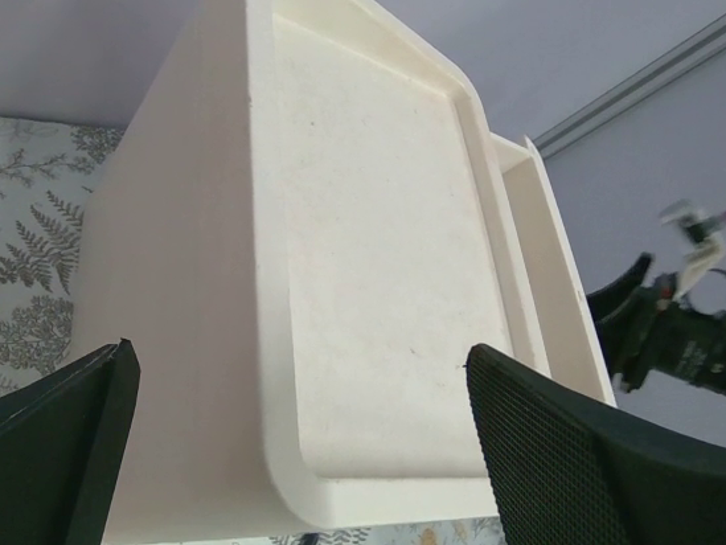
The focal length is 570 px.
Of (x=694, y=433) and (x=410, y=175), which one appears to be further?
(x=694, y=433)

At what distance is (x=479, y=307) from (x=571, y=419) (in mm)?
220

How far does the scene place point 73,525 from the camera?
103 millimetres

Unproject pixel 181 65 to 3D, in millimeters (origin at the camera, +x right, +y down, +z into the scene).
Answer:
(-94, -108, 288)

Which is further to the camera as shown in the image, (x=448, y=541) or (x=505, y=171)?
(x=448, y=541)

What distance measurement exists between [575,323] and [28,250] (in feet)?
1.32

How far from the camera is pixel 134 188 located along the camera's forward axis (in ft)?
1.06

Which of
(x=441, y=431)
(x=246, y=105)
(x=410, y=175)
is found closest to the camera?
(x=246, y=105)

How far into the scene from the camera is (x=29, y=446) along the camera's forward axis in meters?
0.09

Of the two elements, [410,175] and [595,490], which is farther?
[410,175]

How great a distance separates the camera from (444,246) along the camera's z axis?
315mm

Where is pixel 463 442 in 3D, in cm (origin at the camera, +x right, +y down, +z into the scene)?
(4.5, 7.8, 26.5)

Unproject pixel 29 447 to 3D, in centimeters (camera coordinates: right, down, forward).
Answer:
(-5.4, 2.9, 8.7)

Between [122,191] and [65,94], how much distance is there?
0.15m

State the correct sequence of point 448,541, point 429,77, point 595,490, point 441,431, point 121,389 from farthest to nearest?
point 448,541 > point 429,77 > point 441,431 > point 121,389 > point 595,490

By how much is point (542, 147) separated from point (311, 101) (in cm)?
64.2

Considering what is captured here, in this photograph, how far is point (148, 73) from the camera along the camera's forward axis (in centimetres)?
44.7

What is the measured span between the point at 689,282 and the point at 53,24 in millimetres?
504

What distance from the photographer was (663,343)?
1.536ft

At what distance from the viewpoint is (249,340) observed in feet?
0.59

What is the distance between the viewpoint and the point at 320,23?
1.020 feet

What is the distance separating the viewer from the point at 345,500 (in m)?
0.18

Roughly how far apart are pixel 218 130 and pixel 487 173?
187 millimetres
